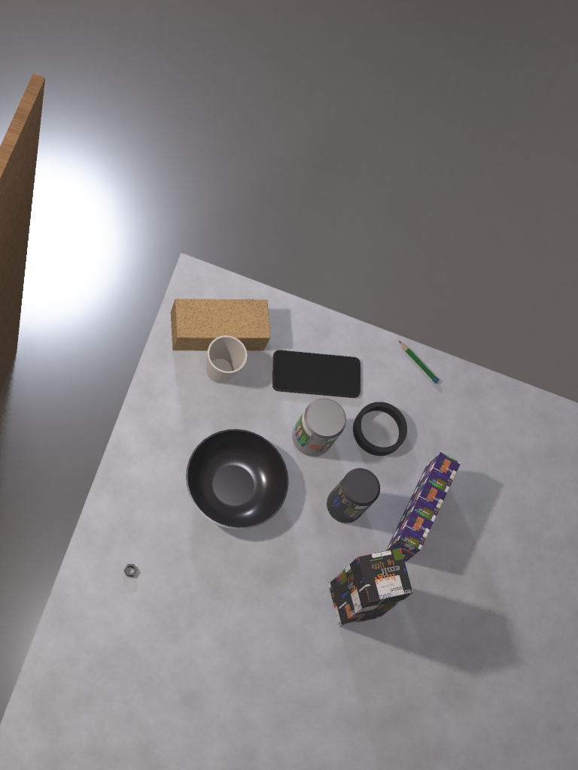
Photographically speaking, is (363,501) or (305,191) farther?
(305,191)

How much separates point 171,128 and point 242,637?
164.0 cm

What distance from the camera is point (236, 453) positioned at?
8.574 ft

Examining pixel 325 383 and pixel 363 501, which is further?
pixel 325 383

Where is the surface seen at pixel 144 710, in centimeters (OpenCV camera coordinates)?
(-23.5, 52.9, 244.3)

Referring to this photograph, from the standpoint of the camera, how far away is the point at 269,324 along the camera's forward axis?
264.9cm

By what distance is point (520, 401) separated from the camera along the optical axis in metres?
2.770

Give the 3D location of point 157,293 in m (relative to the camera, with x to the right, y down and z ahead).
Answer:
(-0.313, -0.218, 3.594)

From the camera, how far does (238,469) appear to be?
102.77 inches

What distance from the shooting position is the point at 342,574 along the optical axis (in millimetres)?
2485

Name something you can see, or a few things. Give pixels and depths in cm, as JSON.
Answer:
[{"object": "box", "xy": [370, 586], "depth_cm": 237.4}, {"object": "pencil", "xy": [420, 363], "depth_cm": 274.4}]

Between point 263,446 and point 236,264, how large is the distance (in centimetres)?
113.5

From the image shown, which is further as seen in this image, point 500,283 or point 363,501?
point 500,283

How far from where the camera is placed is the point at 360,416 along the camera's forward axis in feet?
8.757

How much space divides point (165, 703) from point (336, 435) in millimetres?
526

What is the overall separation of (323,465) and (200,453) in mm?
225

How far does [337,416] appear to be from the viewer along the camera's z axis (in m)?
2.566

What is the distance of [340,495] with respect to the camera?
2.532 metres
